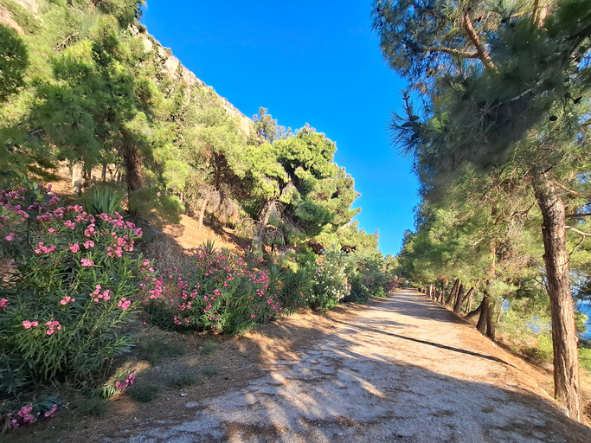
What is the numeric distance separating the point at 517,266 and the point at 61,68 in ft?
41.2

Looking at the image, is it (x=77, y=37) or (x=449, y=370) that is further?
(x=77, y=37)

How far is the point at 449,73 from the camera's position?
3790mm

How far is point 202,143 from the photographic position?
12711mm

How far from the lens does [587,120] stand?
135 inches

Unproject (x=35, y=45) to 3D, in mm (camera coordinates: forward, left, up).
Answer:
(5704, 5641, 3809)

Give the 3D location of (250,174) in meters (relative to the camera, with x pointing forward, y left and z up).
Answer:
(13.34, 2.27, 2.37)

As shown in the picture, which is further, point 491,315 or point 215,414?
point 491,315

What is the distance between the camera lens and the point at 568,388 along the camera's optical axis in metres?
4.29

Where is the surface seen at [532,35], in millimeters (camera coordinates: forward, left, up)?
(2747, -2427, 1901)

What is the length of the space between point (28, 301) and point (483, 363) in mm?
7144

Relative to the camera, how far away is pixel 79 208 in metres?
2.93

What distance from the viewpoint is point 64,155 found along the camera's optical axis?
5682 millimetres

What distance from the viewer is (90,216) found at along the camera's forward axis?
2.93 metres

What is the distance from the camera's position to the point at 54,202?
2.77 meters

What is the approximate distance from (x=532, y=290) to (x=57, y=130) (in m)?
13.9

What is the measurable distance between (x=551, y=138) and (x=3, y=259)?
6.40 metres

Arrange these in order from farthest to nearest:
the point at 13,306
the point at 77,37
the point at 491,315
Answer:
the point at 491,315, the point at 77,37, the point at 13,306

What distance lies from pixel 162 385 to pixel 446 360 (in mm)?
5206

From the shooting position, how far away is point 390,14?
452cm

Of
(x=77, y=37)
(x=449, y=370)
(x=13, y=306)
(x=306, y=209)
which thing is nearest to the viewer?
(x=13, y=306)

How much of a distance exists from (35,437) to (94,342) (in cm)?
78
